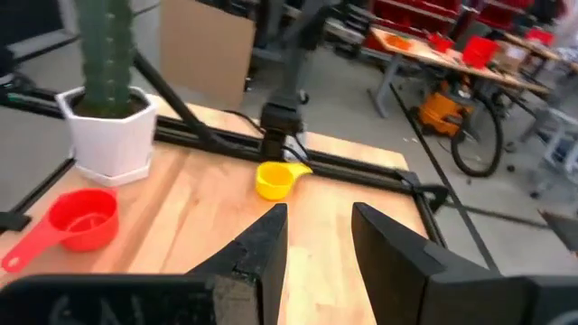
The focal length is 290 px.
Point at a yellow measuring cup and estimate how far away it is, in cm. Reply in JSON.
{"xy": [277, 174], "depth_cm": 60.6}
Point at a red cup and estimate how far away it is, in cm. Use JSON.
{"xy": [79, 222], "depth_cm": 44.2}
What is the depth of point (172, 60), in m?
2.390
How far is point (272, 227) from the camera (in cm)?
8.2
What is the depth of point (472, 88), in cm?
306.2
